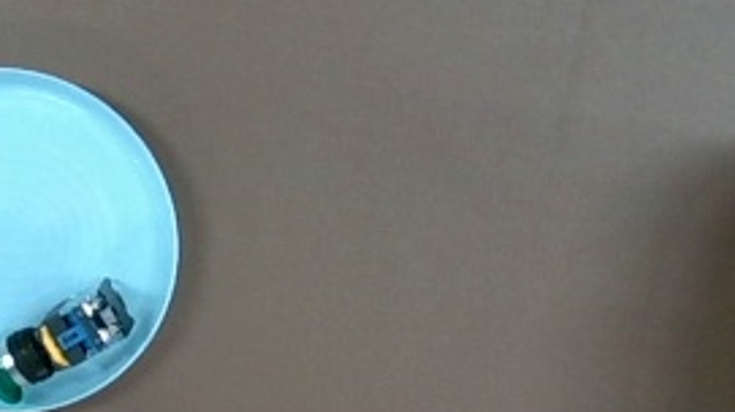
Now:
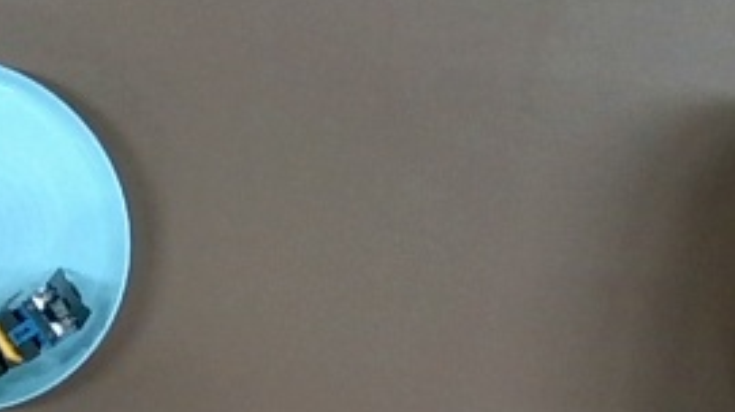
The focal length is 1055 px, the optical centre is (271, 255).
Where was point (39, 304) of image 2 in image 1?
[88, 311]
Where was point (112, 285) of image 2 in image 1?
[157, 297]
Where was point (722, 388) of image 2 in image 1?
out of view
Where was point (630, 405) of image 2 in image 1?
out of view
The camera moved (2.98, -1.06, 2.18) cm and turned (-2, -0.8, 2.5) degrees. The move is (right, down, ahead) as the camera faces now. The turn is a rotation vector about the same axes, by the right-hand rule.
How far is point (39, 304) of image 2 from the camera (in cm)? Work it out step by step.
Same point in image 1: (88, 311)
Lens distortion: small
Corrected for the turn = (88, 311) rotated by (2, 0.8, -2.5) degrees = (105, 282)
Disparity in x = 105 - 39 = 66 px
Pixels from centre = 105 - 271 = -166 px
Depth = (focal length * move right - pixels from centre * move ahead) / disparity = (1055 * 2.98 - (-166) * 2.18) / 66 = (3143.9 - (-361.88)) / 66 = 3505.78 / 66 = 53.1 cm
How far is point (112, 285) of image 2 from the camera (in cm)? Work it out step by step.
Same point in image 1: (157, 297)
Lens distortion: small
Corrected for the turn = (157, 297) rotated by (2, 0.8, -2.5) degrees = (173, 265)
Disparity in x = 173 - 112 = 61 px
Pixels from centre = 173 - 271 = -98 px
Depth = (focal length * move right - pixels from centre * move ahead) / disparity = (1055 * 2.98 - (-98) * 2.18) / 61 = (3143.9 - (-213.64)) / 61 = 3357.54 / 61 = 55.0 cm
